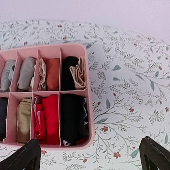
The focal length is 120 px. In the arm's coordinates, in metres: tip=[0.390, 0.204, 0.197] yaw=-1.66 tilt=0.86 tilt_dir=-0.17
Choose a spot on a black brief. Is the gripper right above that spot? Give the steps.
Black brief: at (70, 118)
Going straight down, the gripper lands at: (83, 139)
Error right in the picture ~ -0.026 m
Error up in the picture ~ 0.041 m
Picture right, in the arm's axes = (cos(yaw), sin(yaw)) = (cos(-1.66), sin(-1.66)) = (-0.089, -0.996)
Picture up, in the arm's axes = (-sin(yaw), cos(yaw)) = (0.996, -0.089)
Move = error right * picture right + error up * picture up = -0.026 * (-0.089, -0.996) + 0.041 * (0.996, -0.089) = (0.043, 0.022) m
New position = tip + move = (0.390, 0.204) + (0.043, 0.022) = (0.433, 0.226) m
Distance to move = sqrt(0.043**2 + 0.022**2) = 0.048 m
Lined up (within 0.02 m)? 0.048 >= 0.02, so no
